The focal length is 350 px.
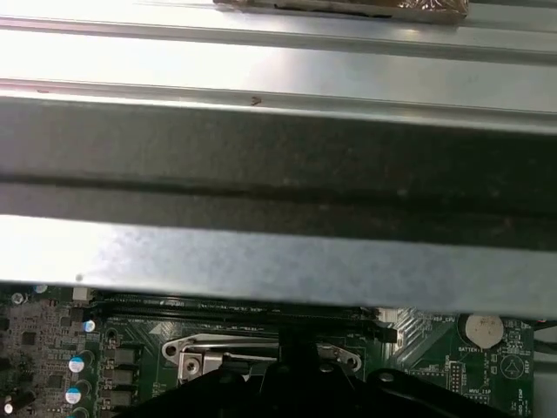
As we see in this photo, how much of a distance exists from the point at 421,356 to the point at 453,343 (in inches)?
0.73

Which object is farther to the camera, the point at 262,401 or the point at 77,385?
the point at 77,385

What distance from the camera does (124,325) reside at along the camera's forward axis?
179mm

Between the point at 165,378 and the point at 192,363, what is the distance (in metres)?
0.018

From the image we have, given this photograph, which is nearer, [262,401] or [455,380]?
[262,401]

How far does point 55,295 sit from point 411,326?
0.187 meters

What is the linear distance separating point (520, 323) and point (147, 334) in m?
0.196

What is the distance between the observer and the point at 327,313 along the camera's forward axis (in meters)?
0.178

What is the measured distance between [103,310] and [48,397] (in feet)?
0.178

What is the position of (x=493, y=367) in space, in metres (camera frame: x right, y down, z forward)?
(0.114, 0.081, 0.179)

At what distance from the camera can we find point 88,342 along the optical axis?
0.584 ft

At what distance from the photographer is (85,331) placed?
179 mm

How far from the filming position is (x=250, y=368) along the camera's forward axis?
172 mm

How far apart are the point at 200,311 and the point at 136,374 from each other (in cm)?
4.7

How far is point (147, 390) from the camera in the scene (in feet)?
0.578

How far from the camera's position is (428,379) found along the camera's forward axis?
17.8cm

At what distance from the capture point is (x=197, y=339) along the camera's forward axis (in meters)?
0.178

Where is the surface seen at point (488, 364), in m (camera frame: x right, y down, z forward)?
(0.111, 0.080, 0.179)

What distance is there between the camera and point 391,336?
0.559ft

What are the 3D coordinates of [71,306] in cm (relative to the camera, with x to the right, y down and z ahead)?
(-10.7, 4.9, 17.9)
